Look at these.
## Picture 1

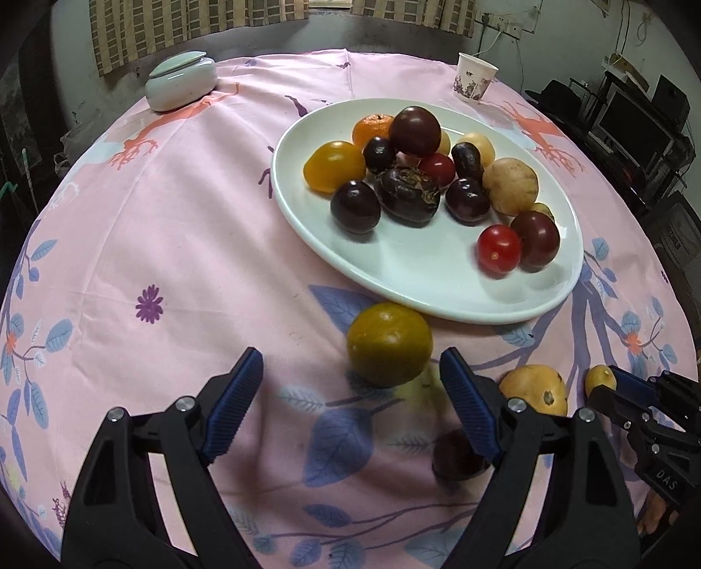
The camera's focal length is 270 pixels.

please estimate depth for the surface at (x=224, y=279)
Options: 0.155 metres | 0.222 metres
0.155 metres
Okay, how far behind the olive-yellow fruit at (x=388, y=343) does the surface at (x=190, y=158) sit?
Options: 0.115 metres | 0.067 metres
0.115 metres
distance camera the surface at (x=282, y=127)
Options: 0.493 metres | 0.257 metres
0.257 metres
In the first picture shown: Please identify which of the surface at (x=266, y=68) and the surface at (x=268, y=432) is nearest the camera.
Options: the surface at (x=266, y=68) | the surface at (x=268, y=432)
the surface at (x=268, y=432)
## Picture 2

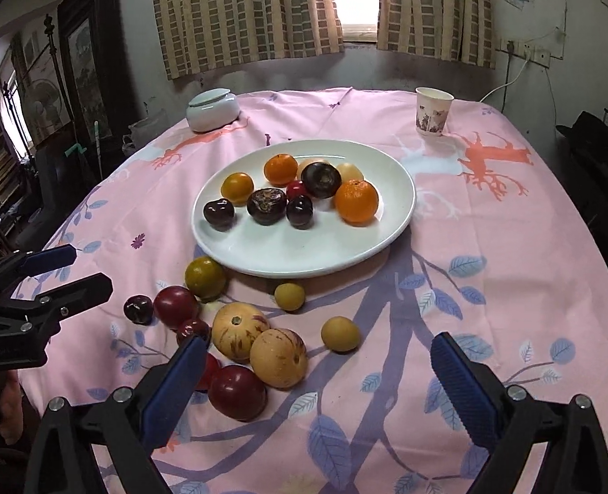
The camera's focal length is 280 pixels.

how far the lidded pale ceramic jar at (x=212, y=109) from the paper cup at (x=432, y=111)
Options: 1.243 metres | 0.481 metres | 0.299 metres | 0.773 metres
0.481 metres
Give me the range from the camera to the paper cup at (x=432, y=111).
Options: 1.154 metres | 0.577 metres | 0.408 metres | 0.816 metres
0.408 metres
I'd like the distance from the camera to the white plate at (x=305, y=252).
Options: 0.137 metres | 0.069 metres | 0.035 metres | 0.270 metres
0.270 metres
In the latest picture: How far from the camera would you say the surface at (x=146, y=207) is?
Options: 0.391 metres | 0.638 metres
0.391 metres
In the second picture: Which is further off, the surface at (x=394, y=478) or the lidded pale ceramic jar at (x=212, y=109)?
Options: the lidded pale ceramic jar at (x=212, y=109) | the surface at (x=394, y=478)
the lidded pale ceramic jar at (x=212, y=109)
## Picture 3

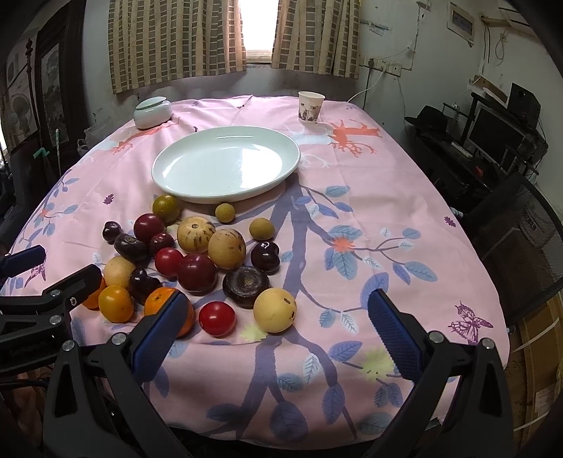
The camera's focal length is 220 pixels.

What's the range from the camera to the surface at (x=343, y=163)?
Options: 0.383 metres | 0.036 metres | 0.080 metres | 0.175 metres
0.383 metres
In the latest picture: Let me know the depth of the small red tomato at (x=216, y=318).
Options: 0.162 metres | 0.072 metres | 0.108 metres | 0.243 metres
0.162 metres
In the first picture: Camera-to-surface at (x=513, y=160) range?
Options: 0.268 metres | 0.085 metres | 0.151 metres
0.151 metres
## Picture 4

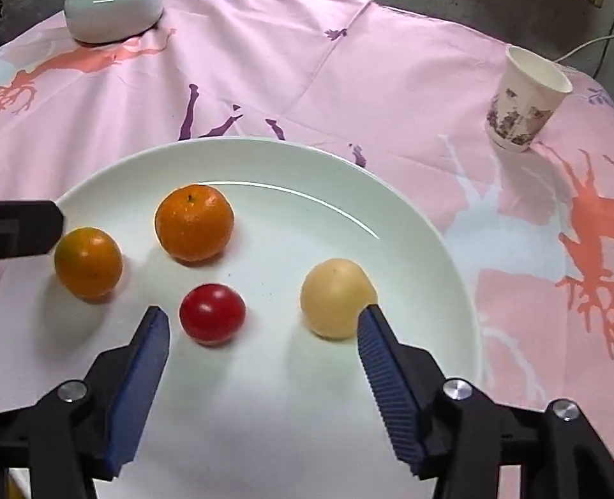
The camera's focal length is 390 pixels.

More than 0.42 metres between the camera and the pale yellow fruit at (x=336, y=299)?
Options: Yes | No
No
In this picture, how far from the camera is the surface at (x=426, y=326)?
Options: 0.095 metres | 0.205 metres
0.205 metres
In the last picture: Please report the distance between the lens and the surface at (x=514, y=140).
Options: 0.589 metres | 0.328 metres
0.328 metres
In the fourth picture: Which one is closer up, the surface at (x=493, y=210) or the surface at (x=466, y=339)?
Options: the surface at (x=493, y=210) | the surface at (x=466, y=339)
the surface at (x=466, y=339)
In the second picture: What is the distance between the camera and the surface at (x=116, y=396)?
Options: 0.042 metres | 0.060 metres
0.060 metres
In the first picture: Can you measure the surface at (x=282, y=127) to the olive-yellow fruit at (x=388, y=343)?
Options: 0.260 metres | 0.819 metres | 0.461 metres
0.260 metres
